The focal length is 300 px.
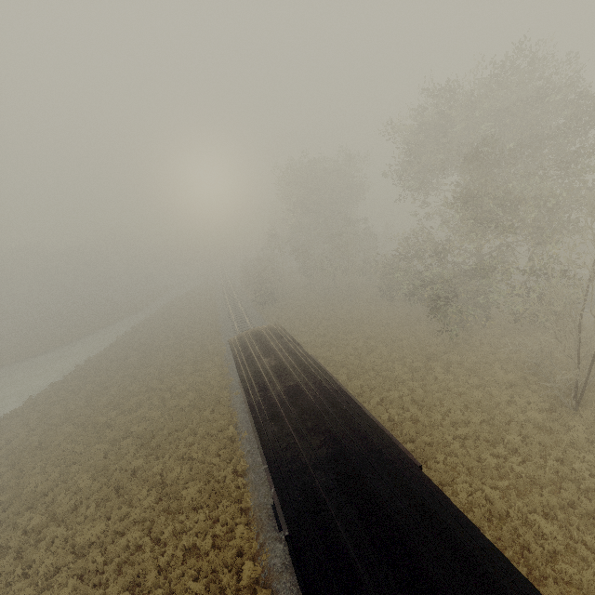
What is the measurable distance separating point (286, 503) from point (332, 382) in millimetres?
5084

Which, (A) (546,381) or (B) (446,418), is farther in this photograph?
(A) (546,381)

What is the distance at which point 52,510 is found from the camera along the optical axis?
1505cm

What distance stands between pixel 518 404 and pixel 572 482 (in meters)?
4.44

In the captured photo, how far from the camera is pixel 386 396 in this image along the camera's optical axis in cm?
1850

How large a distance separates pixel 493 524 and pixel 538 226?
15.1 m

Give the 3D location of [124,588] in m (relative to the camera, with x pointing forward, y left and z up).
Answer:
(11.15, 6.50, -10.89)

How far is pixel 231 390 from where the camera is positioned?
2269 centimetres

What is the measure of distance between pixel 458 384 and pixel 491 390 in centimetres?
167

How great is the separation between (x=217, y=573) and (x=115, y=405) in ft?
58.6

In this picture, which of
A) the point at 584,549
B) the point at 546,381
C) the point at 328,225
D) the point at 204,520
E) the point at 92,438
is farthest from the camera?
the point at 328,225

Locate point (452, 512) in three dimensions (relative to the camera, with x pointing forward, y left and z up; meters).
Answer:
(6.19, -3.22, -4.48)

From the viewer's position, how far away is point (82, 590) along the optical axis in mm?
11273

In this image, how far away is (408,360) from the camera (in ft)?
70.5

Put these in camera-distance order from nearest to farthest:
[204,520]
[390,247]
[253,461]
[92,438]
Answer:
1. [204,520]
2. [253,461]
3. [92,438]
4. [390,247]

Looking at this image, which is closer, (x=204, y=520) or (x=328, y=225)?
(x=204, y=520)

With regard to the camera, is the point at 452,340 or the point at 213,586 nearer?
the point at 213,586

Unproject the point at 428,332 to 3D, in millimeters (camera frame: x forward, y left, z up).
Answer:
(25016, -10983, -2932)

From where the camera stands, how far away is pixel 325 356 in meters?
25.1
